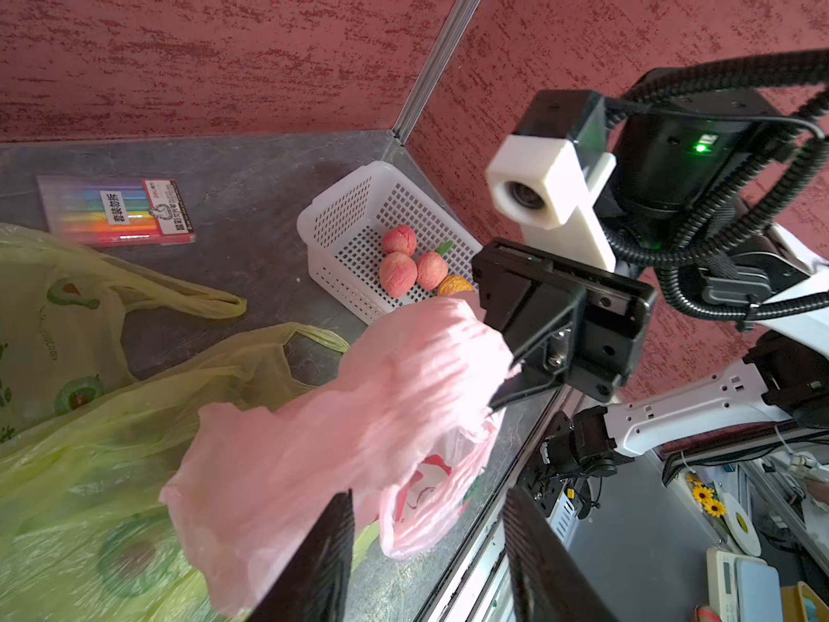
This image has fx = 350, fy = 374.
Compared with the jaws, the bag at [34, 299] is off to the left.
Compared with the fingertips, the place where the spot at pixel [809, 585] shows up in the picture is lower.
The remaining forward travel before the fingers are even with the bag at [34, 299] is 0.23 metres.
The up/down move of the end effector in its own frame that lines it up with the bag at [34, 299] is 0.05 metres down.
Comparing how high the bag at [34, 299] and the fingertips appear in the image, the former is higher.
